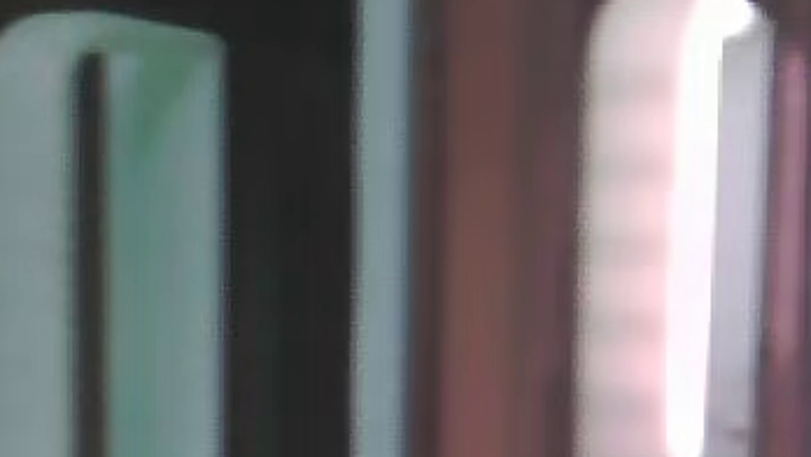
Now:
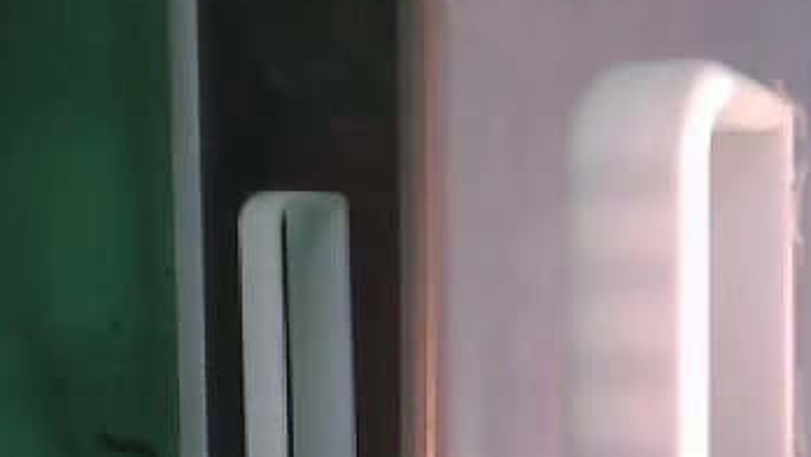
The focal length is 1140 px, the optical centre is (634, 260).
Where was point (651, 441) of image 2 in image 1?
moved
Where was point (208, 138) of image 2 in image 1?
out of view
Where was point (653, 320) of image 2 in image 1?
moved
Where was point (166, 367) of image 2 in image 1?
out of view
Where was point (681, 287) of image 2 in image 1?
moved
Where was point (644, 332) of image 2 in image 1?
moved
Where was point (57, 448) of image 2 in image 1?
out of view
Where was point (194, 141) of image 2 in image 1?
out of view
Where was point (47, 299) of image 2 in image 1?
out of view
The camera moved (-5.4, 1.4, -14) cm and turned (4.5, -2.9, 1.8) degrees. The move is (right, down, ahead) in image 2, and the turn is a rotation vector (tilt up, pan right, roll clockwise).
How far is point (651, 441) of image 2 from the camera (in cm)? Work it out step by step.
Match in image 1: it moved, so can't triangulate
Estimated depth ≈ 9.3 cm
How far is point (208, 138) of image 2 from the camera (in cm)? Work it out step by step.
Match in image 1: out of view, so can't triangulate
Estimated depth ≈ 35.8 cm
